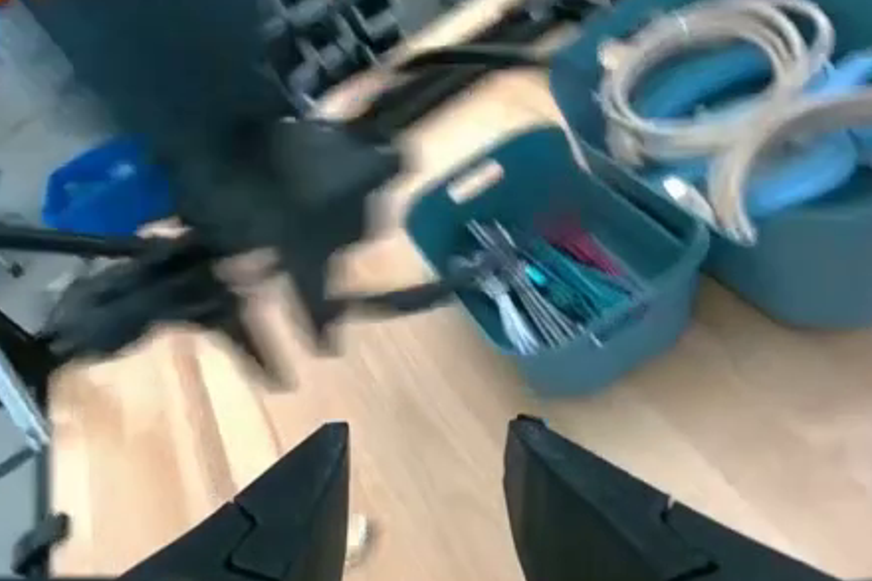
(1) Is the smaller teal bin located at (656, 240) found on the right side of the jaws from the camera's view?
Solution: Yes.
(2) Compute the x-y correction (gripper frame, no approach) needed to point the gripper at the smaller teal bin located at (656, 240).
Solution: Right 18.9 centimetres; down 3.6 centimetres.
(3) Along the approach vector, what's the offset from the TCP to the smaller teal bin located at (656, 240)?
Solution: Approximately 33.4 centimetres.
